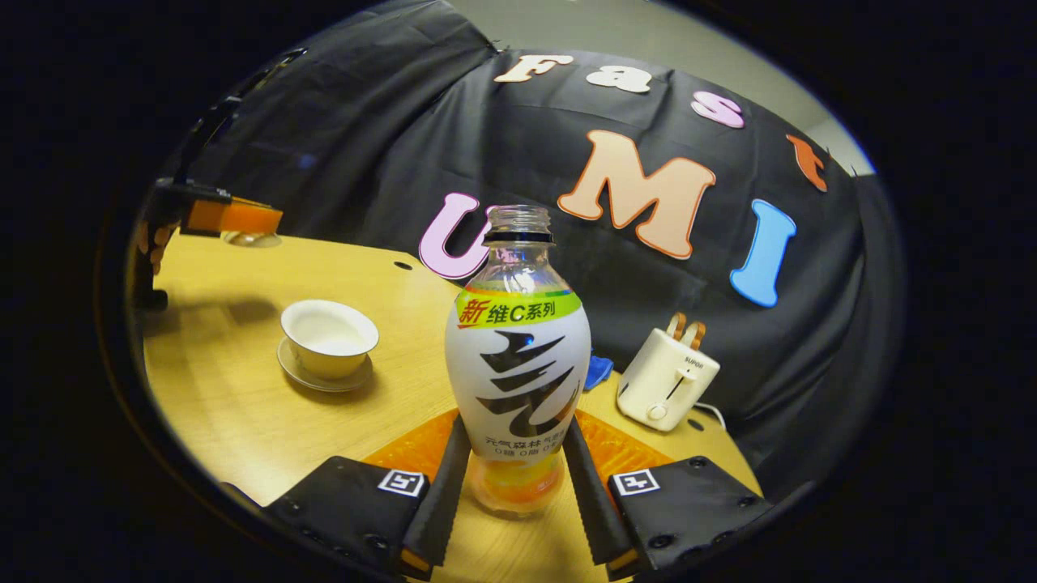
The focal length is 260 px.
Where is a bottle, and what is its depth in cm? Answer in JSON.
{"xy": [516, 322], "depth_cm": 8.3}
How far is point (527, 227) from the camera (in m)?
0.096
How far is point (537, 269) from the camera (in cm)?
9.6
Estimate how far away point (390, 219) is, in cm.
84.4
